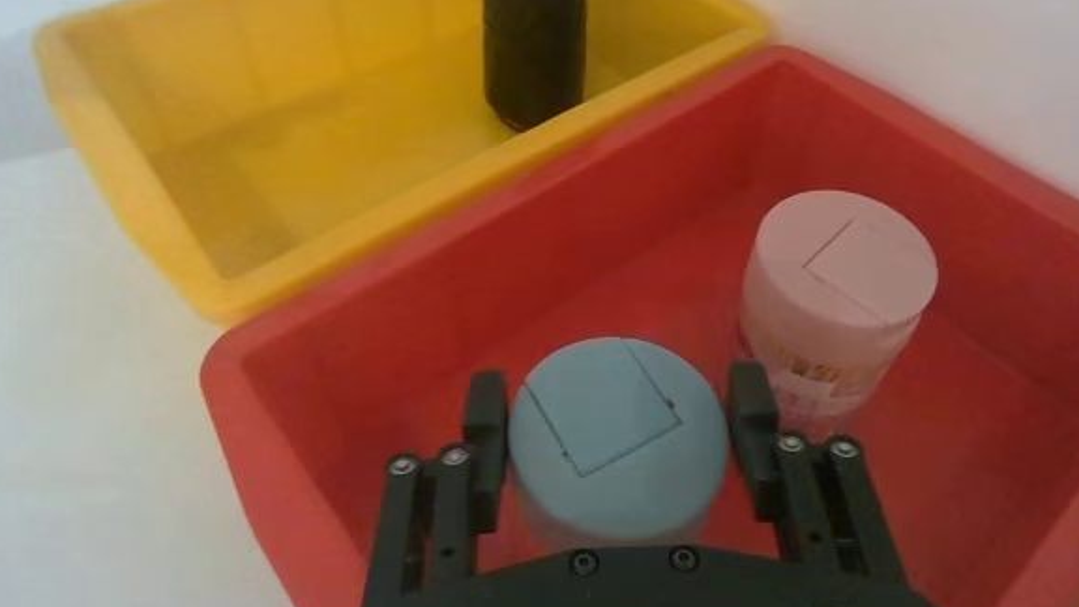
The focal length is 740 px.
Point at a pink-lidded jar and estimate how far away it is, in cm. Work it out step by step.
Location: (838, 283)
Edge pixels: (748, 263), (902, 349)
Size in the image = √((902 − 748)² + (349 − 263)²) = 176 px
Actual size ≈ 4.6 cm
Depth = focal length × actual size ÷ size in the image = 740 × 4.6 ÷ 176 = 19.3 cm
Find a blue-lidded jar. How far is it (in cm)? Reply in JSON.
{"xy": [613, 435], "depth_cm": 16.6}
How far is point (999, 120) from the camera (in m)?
0.25
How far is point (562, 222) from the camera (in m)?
0.25
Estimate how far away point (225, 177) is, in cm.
32.4
